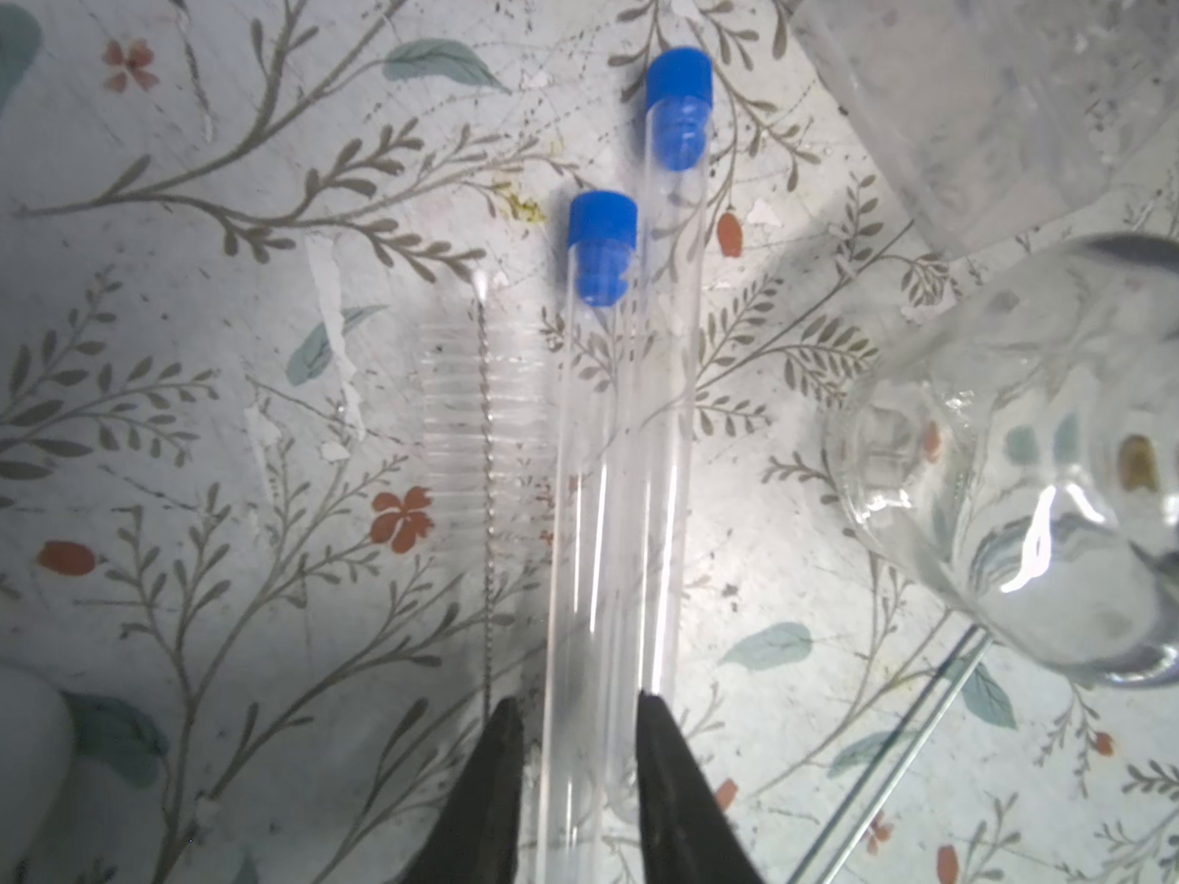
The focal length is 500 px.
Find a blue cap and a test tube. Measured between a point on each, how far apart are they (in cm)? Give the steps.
Blue cap: at (603, 213), depth ≈ 10.5 cm
Test tube: at (589, 489), depth ≈ 11.7 cm
Offset across the image ≈ 5.6 cm
Depth offset = 11.7 - 10.5 = 1.2 cm
Straight-line distance = √(offset across the image² + depth offset²) = √(5.6² + 1.2²) = 5.7 cm
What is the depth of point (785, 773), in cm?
12.6
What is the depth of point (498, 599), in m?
0.113
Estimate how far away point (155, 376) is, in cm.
10.0
